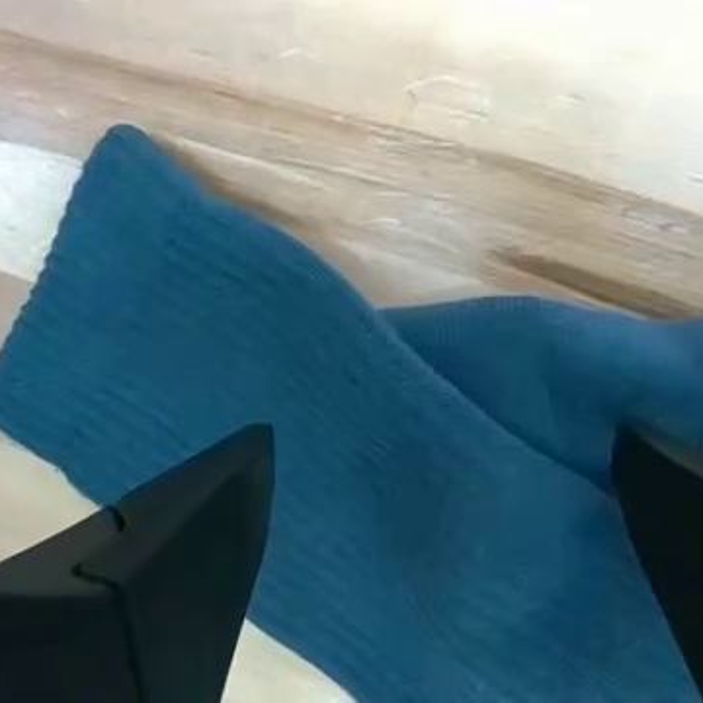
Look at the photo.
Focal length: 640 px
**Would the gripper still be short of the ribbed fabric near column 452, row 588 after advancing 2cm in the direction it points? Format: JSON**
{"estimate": false}

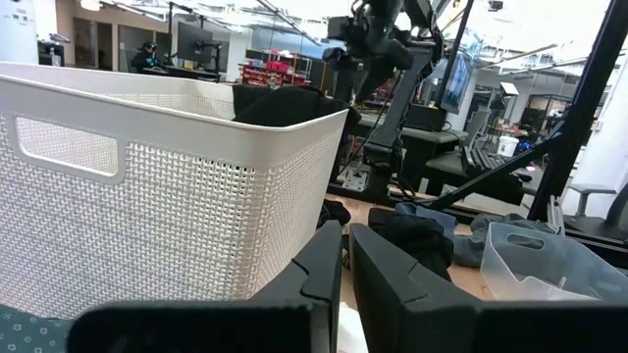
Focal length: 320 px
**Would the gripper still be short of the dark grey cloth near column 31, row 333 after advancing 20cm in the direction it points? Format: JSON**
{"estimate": false}

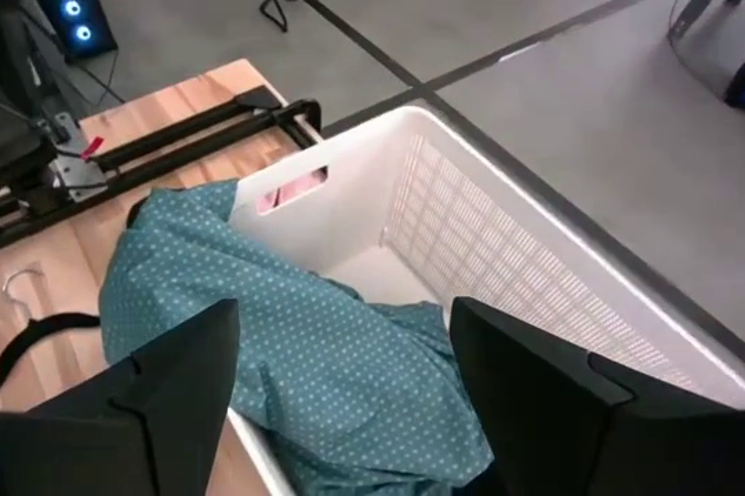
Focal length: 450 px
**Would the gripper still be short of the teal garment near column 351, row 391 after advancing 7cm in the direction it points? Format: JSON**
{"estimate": true}

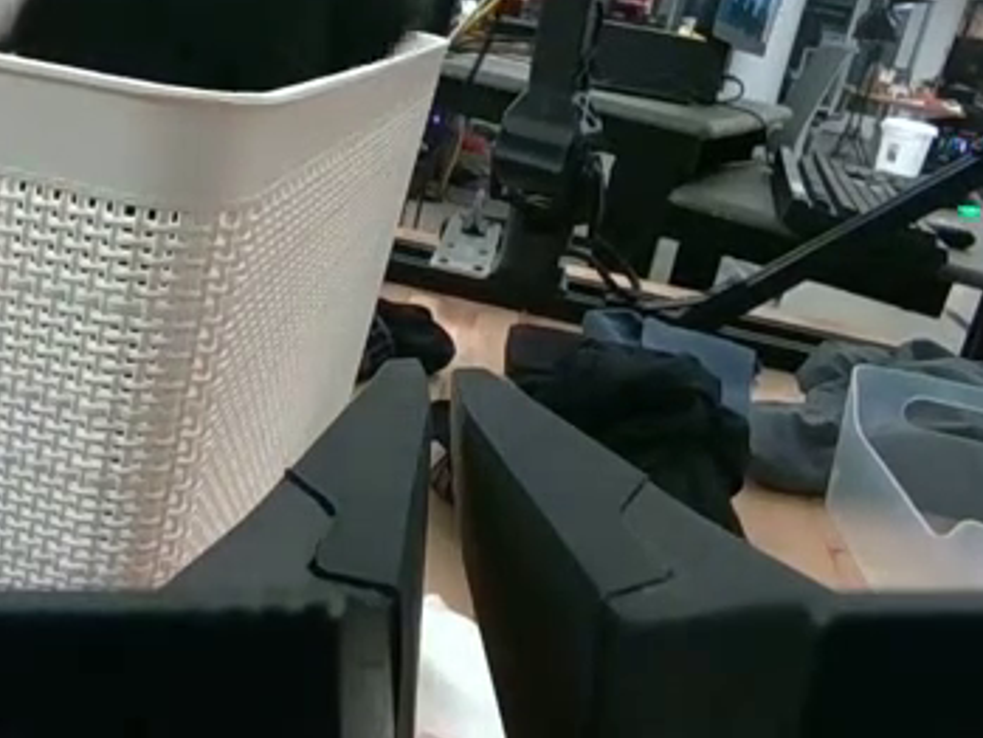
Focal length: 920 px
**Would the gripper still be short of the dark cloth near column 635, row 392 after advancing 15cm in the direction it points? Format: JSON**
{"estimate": true}

